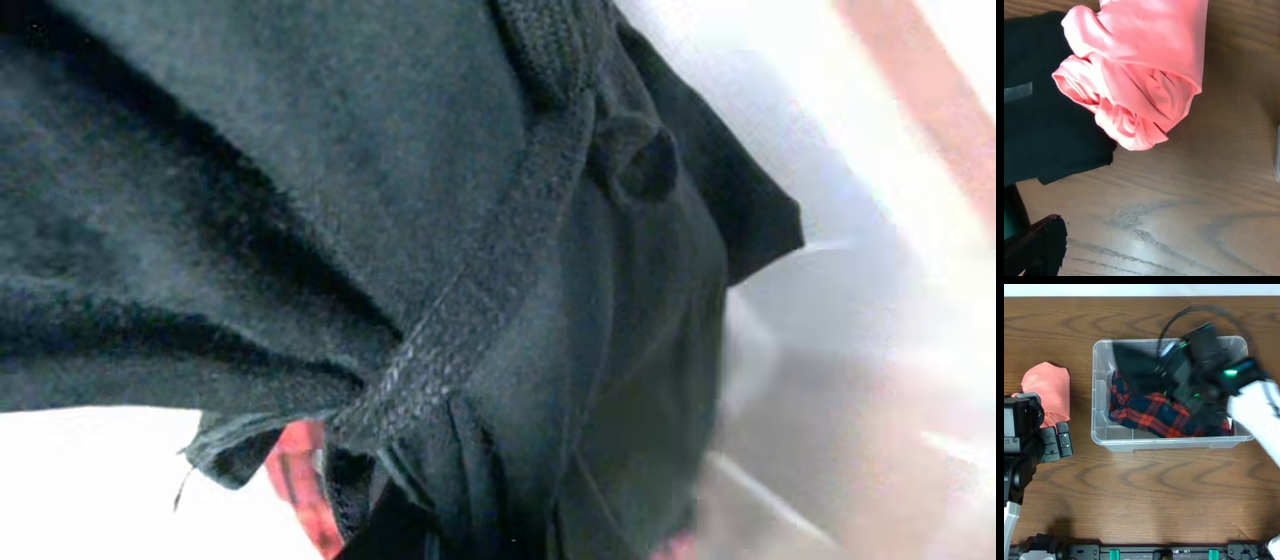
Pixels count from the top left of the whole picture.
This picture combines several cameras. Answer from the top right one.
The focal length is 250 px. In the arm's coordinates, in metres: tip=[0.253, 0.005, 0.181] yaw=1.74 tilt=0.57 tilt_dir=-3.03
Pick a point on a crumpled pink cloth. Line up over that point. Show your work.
Crumpled pink cloth: at (1139, 77)
Going straight down, the gripper lands at: (1172, 187)
Error right in the image ≈ -0.035 m
Error up in the image ≈ 0.111 m
Image right, in the arm's axes = (cos(yaw), sin(yaw)) = (cos(1.74), sin(1.74)) = (-0.168, 0.986)
Image up, in the arm's axes = (-sin(yaw), cos(yaw)) = (-0.986, -0.168)
Move = error right · image right + error up · image up = -0.035 · (-0.168, 0.986) + 0.111 · (-0.986, -0.168) = (-0.104, -0.053) m
Target = tip + move = (0.253, 0.005) + (-0.104, -0.053) = (0.149, -0.048) m
Length of the move = √((-0.104)² + (-0.053)²) = 0.117 m
Lined up before moving (within 0.02 m)? 0.117 ≥ 0.02, so no
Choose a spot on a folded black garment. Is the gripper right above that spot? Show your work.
Folded black garment: at (1025, 115)
Going straight down, the gripper lands at: (1172, 187)
Error right in the image ≈ -0.150 m
Error up in the image ≈ 0.073 m
Image right, in the arm's axes = (cos(yaw), sin(yaw)) = (cos(1.74), sin(1.74)) = (-0.168, 0.986)
Image up, in the arm's axes = (-sin(yaw), cos(yaw)) = (-0.986, -0.168)
Move = error right · image right + error up · image up = -0.150 · (-0.168, 0.986) + 0.073 · (-0.986, -0.168) = (-0.047, -0.160) m
Target = tip + move = (0.253, 0.005) + (-0.047, -0.160) = (0.206, -0.155) m
Length of the move = √((-0.047)² + (-0.160)²) = 0.167 m
Lined up (within 0.02 m)? 0.167 ≥ 0.02, so no
